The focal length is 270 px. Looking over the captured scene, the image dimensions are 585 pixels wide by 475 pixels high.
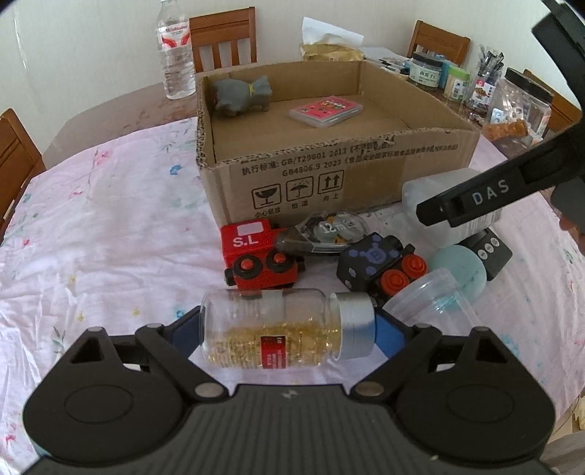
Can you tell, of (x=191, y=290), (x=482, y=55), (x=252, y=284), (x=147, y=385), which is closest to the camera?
(x=147, y=385)

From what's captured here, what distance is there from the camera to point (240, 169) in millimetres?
161

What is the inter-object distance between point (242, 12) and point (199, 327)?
1266 millimetres

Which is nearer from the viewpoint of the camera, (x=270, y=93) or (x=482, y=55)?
(x=270, y=93)

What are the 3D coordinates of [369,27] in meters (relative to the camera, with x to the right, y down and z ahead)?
(0.429, -1.165, 1.059)

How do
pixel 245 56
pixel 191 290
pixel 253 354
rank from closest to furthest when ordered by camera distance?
pixel 253 354 → pixel 191 290 → pixel 245 56

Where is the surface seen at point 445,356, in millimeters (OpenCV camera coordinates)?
(56, 40, 80)

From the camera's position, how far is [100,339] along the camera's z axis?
7.4cm

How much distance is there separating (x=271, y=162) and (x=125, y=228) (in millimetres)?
160

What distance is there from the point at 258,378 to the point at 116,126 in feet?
1.544

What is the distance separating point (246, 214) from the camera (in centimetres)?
19.2

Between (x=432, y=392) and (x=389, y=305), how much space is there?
90 mm

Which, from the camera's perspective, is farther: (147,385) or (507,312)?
(507,312)

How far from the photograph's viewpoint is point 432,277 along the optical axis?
0.138 m

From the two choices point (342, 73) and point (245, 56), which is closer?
point (342, 73)

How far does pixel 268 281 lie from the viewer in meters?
0.169

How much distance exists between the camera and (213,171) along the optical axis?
0.155m

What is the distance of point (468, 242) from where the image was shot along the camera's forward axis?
0.663 feet

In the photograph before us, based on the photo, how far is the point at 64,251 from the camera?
0.204 metres

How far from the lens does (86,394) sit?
46 millimetres

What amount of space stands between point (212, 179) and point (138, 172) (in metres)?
0.182

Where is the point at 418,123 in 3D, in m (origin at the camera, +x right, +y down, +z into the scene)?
(0.157, -0.149, 0.281)

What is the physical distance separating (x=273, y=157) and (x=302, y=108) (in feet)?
0.651
